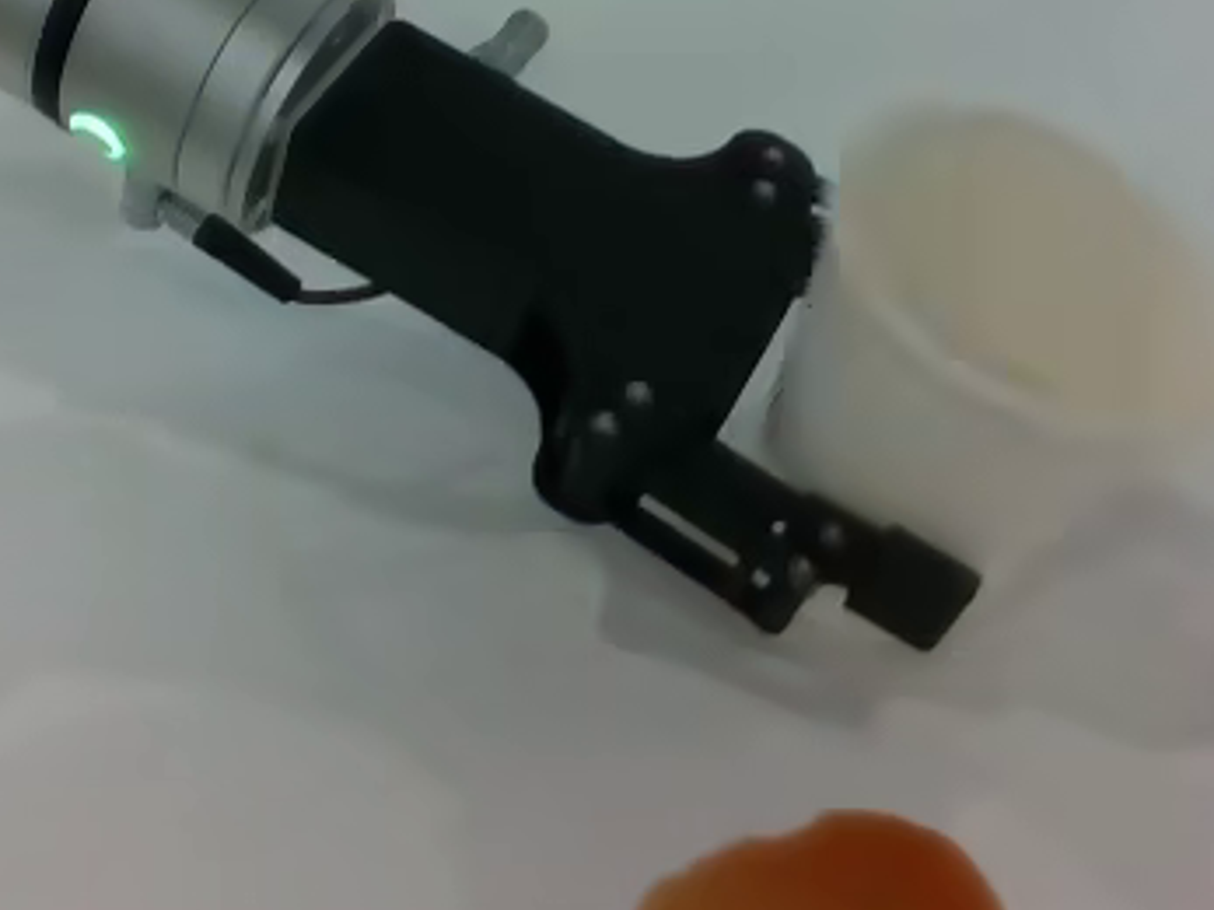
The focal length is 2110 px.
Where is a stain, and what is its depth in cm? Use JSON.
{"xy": [865, 890], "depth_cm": 37.0}
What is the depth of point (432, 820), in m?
0.39
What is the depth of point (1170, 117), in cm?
59.4
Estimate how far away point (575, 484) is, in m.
0.39
